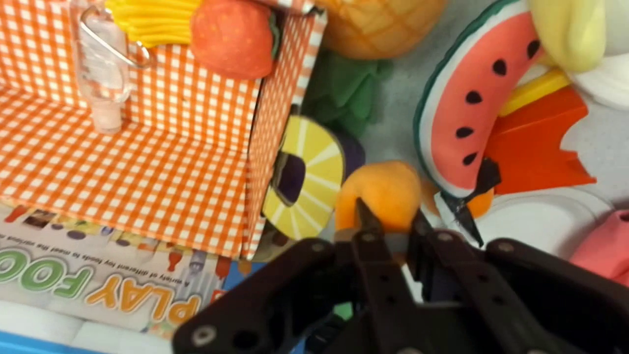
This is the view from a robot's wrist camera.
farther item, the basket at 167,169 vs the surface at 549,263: basket at 167,169
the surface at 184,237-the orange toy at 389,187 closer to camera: orange toy at 389,187
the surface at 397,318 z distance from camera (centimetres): 8.0
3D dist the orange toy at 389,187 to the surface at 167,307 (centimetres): 16.6
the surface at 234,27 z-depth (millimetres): 209
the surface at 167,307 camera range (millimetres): 228
